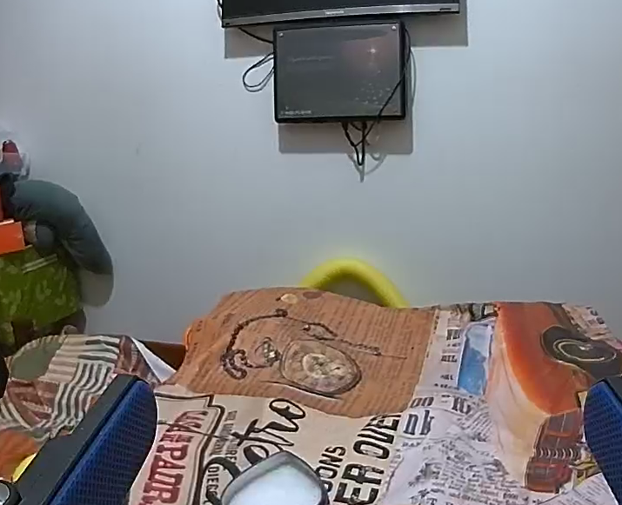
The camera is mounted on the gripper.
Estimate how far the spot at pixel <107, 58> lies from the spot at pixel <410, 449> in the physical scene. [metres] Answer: Around 1.728 m.
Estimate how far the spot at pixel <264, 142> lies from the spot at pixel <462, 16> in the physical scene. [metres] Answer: Around 0.730 m.
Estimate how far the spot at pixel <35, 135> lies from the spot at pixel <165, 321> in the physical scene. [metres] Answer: Around 0.909 m.
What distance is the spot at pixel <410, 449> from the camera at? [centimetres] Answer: It's roughly 58.6 cm from the lens.
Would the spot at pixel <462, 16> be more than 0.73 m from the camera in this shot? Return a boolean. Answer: True
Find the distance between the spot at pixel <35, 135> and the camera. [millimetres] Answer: About 1913 mm from the camera.
